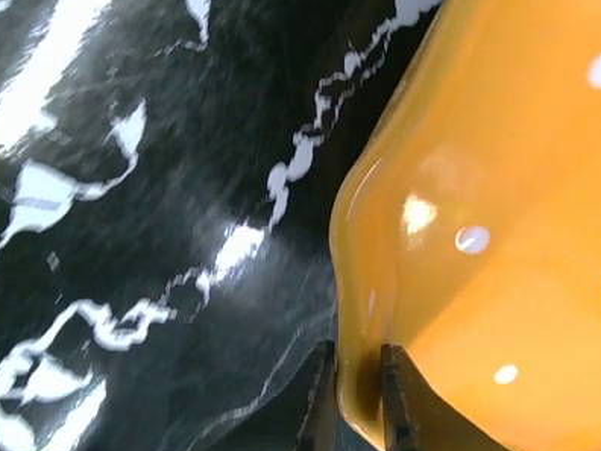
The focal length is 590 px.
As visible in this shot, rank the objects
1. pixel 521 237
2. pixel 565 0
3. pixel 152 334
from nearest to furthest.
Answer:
pixel 565 0 → pixel 521 237 → pixel 152 334

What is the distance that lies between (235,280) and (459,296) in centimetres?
6.3

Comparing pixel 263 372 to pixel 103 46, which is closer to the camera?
pixel 103 46

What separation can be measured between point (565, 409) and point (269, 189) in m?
0.12

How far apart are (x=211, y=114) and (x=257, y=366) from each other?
0.08 metres

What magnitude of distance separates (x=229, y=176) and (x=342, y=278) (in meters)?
0.04

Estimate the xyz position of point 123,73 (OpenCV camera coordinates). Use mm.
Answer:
(-39, -34, 143)

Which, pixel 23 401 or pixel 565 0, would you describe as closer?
pixel 565 0

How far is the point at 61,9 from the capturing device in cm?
13.6

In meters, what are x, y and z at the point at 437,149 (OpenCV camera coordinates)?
(0.034, -0.019, 0.146)

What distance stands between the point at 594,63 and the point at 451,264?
0.200ft

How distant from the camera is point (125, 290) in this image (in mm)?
170

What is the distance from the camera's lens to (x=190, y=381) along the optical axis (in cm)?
18.8

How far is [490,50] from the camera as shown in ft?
0.45

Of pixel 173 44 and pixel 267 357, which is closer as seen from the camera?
pixel 173 44

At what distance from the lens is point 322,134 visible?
151 mm

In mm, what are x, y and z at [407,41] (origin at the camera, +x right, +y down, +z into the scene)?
(25, -43, 141)

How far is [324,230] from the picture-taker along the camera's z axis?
0.538 ft

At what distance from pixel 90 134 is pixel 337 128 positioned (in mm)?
59

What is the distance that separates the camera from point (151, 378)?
0.611 feet

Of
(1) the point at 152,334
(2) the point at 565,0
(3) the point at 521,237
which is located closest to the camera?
(2) the point at 565,0

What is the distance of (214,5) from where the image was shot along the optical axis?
13.6 centimetres

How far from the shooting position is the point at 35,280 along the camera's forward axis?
0.550 feet
